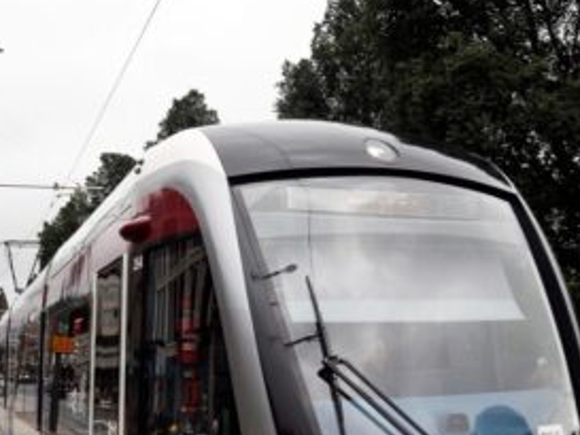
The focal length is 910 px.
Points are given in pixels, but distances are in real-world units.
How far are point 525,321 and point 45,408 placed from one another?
19.5 ft

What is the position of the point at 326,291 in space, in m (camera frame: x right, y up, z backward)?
(0.17, -0.36, -4.32)

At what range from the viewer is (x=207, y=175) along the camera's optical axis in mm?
4769

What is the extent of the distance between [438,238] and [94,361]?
292 cm

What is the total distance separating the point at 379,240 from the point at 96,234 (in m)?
3.37

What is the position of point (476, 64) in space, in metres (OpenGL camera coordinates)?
(3.98, 3.21, -19.62)

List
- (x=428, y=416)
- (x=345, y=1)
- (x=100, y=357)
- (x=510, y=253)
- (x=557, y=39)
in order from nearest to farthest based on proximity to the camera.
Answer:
(x=428, y=416) → (x=510, y=253) → (x=100, y=357) → (x=557, y=39) → (x=345, y=1)

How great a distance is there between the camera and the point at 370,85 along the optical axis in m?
31.2

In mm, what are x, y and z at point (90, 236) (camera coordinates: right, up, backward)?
(-1700, -175, -7734)

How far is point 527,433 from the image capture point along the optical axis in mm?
4295

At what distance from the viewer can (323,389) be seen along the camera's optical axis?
402 centimetres

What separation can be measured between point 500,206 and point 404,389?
56.3 inches

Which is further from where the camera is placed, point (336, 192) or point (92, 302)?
point (92, 302)

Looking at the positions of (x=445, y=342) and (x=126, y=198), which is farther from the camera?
(x=126, y=198)

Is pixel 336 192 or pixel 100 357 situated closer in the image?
pixel 336 192

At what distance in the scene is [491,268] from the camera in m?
4.78

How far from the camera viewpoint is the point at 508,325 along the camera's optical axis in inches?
182

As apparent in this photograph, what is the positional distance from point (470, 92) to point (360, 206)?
1571 centimetres

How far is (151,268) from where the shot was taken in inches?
206

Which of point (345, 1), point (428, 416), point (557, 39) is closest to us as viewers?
point (428, 416)

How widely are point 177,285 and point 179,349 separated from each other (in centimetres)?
35

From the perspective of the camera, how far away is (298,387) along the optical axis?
3977 millimetres

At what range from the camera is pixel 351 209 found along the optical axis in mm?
4640
